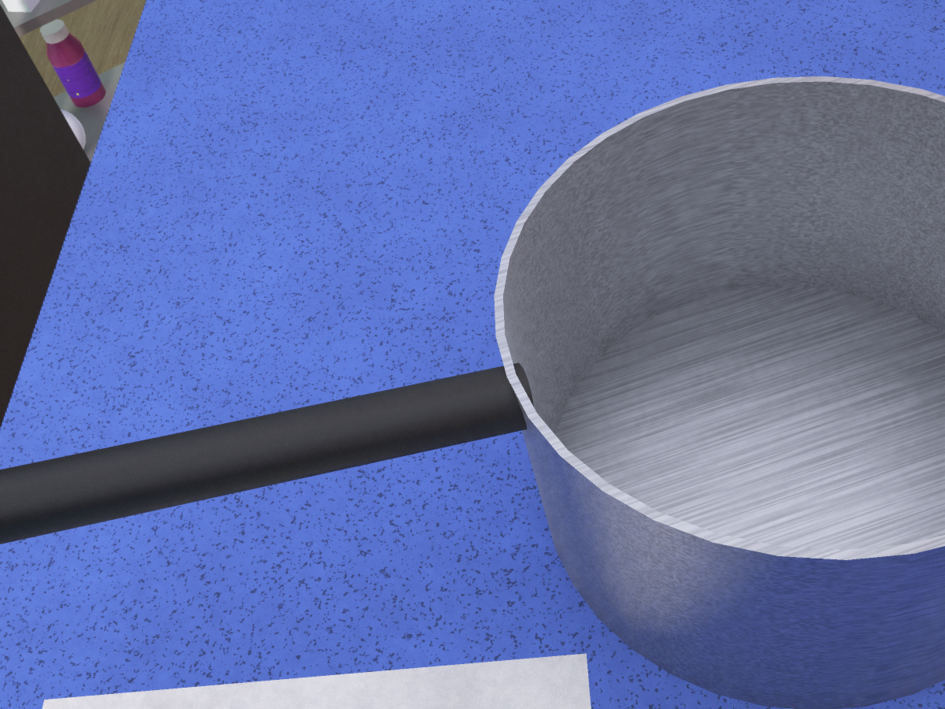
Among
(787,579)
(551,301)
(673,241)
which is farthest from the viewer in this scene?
(673,241)

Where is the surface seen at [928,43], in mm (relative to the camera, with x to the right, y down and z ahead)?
(238, -162, 591)

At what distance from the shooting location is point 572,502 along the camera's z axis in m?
0.354

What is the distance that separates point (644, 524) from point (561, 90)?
35.2 centimetres

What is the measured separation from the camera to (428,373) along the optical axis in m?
0.510

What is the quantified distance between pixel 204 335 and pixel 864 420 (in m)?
0.304

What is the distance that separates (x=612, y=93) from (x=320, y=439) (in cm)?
33.7

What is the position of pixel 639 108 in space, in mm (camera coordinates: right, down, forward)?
(88, -130, 597)

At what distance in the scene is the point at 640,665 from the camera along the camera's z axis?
410 mm

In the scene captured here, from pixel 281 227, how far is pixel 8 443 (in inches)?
6.68

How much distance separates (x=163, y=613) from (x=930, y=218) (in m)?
0.341

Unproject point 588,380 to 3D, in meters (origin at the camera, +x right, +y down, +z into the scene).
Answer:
(0.050, 0.011, 0.487)

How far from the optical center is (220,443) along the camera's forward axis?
337mm

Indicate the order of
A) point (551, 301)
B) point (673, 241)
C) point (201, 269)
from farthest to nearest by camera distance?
point (201, 269) > point (673, 241) > point (551, 301)

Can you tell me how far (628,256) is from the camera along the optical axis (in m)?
0.466

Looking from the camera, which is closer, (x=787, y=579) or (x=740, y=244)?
(x=787, y=579)

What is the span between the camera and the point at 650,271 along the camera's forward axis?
1.578ft

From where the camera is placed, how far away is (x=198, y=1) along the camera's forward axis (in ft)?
2.404

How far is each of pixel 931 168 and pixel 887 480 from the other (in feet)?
0.391

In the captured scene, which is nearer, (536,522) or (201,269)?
(536,522)

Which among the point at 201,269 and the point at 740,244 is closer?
the point at 740,244

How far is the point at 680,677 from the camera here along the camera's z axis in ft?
1.321

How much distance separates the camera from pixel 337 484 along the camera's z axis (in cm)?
48.1
